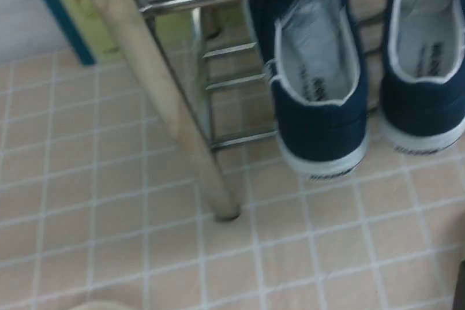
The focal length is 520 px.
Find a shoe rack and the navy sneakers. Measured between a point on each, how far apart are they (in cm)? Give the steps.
Shoe rack: at (160, 84), depth ≈ 30.6 cm
Navy sneakers: at (321, 108), depth ≈ 32.8 cm
Difference in the image plane ≈ 9.7 cm
Depth difference = 32.8 − 30.6 = 2.2 cm
Total distance = √(difference in the image plane² + depth difference²) = √(9.7² + 2.2²) = 9.9 cm
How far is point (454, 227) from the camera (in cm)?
45.0
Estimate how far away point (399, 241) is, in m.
0.448
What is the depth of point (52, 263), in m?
0.472
